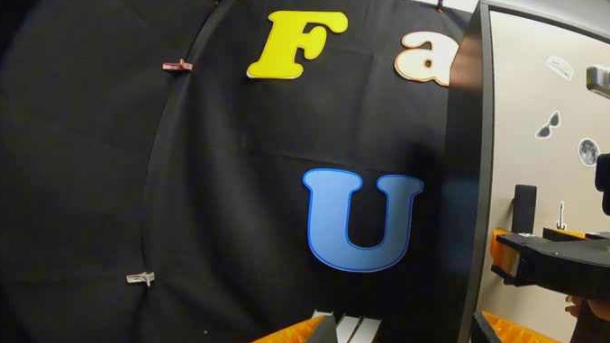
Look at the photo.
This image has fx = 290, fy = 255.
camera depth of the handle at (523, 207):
10.3 inches
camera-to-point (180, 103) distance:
33.8 inches
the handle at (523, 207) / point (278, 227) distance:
25.0 inches
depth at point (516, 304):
10.8 inches
